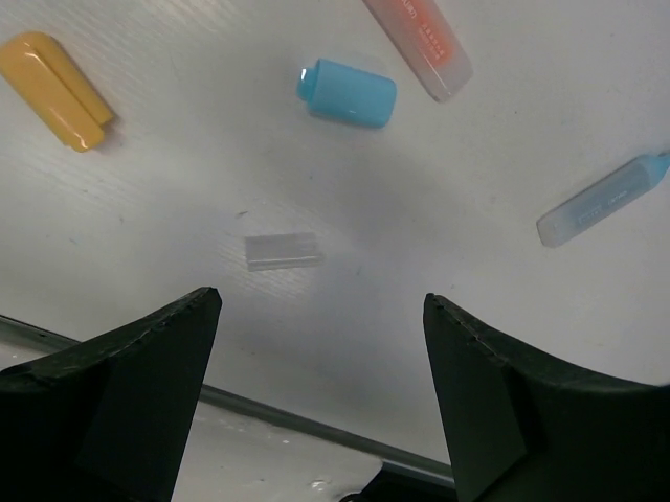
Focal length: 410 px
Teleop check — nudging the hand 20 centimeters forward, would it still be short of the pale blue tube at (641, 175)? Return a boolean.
false
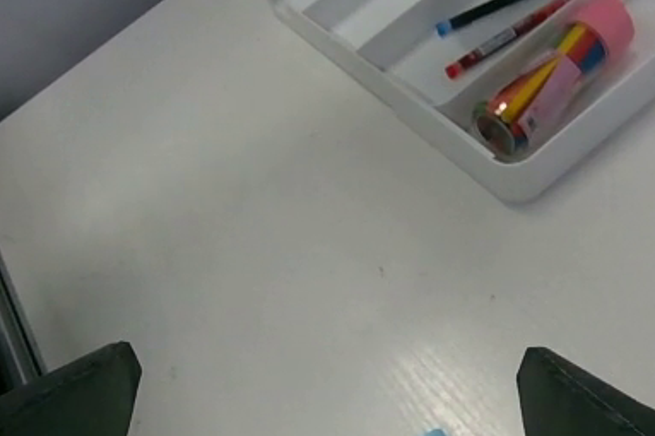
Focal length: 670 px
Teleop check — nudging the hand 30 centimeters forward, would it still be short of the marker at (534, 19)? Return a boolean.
true
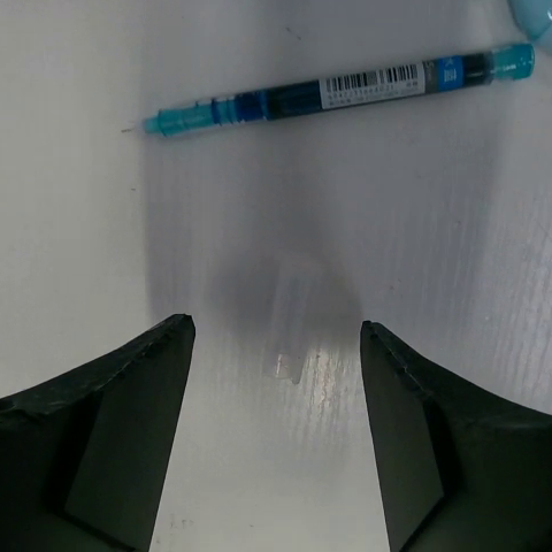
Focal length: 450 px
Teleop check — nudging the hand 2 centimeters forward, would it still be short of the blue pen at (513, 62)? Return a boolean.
true
